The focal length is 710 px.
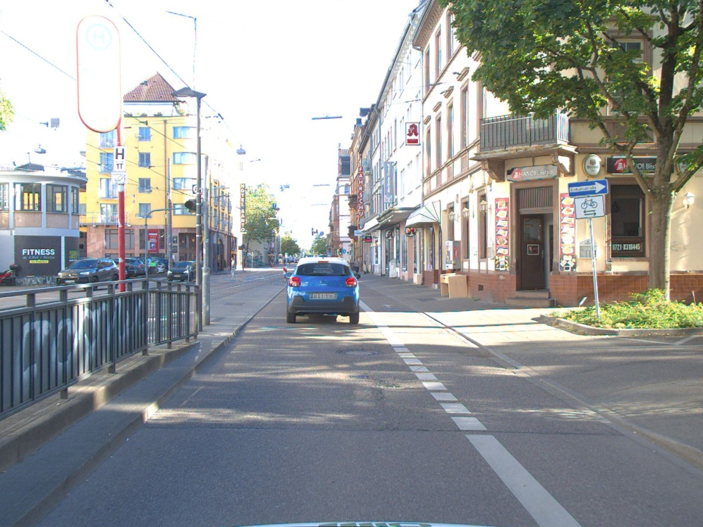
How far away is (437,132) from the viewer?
3181 centimetres

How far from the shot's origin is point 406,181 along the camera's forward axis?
4255 cm

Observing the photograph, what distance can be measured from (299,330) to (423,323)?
11.1ft

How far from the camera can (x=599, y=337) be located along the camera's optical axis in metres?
13.6

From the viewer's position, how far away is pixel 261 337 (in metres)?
14.0

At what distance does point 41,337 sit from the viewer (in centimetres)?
561

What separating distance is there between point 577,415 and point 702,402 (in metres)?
1.41

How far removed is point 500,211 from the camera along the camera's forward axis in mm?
21498

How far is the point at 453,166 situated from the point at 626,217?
21.9 ft

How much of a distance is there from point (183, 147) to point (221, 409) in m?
75.2

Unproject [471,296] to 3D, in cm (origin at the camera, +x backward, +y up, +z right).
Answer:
(-2486, -109, 418)

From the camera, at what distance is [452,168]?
92.4ft

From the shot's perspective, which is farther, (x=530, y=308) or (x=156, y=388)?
(x=530, y=308)

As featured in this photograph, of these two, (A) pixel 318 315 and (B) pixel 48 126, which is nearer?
(A) pixel 318 315

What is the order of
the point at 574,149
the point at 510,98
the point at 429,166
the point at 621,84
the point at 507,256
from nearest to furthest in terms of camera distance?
the point at 621,84
the point at 510,98
the point at 574,149
the point at 507,256
the point at 429,166

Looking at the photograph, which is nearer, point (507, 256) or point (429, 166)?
point (507, 256)

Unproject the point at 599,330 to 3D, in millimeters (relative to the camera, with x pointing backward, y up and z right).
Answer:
(-14001, -1249, 4869)

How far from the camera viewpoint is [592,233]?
19.5 m

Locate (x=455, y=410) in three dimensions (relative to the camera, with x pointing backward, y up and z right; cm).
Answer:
(-736, -145, 107)

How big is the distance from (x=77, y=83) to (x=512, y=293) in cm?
1527

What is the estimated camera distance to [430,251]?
3537cm

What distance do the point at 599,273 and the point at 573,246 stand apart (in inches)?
40.2

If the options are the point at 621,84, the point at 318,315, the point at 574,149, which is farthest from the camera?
the point at 574,149
